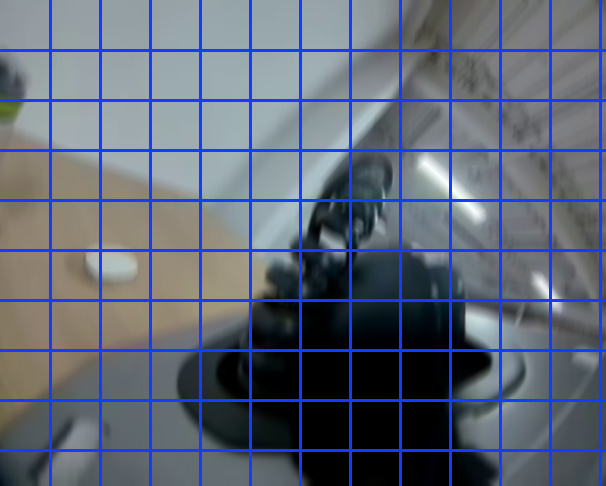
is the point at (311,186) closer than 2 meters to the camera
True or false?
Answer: true
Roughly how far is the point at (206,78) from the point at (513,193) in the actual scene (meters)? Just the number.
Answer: 3.19
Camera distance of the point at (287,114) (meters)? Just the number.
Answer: 0.87
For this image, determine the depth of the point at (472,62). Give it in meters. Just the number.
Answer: 0.79
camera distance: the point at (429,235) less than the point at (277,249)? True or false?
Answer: false
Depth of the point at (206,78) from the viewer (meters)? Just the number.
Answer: 0.42
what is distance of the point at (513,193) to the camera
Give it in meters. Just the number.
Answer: 1.55
